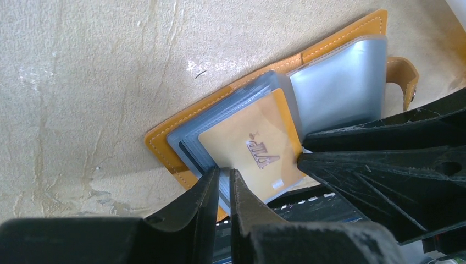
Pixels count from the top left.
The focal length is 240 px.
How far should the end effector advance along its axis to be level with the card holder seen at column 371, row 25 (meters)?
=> 0.06 meters or so.
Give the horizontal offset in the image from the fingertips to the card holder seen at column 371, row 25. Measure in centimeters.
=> That's 9 centimeters right.
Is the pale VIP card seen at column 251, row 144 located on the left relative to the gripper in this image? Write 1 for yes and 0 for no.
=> 0
